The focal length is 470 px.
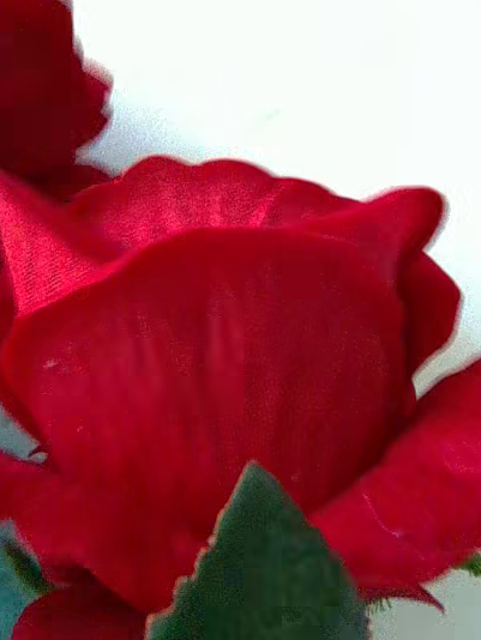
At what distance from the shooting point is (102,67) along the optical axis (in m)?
0.14

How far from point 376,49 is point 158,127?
71 mm

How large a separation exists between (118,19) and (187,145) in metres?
0.05

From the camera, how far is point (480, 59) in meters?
0.14

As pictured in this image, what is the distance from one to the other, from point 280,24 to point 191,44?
0.03 metres

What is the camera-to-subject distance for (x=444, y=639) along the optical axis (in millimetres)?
138

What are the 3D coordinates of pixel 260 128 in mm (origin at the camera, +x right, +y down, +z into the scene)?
(6, -58, 141)

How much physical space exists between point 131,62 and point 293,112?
52 millimetres

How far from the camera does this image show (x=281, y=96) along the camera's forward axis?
142 millimetres

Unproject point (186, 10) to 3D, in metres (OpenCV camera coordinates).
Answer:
(-0.017, -0.097, 0.142)

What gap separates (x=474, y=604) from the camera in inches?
5.45

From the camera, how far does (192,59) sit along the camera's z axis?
142 millimetres

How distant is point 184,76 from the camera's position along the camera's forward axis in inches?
5.57

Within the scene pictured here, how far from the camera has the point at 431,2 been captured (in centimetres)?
14.5

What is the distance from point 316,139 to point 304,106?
0.01m

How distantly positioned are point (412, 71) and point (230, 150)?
0.201 ft

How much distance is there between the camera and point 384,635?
13.7 centimetres

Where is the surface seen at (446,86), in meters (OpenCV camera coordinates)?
(0.063, -0.072, 0.144)
